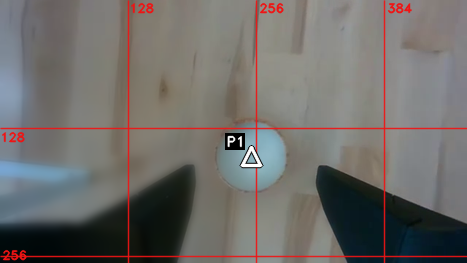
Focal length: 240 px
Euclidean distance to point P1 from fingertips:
0.137 m
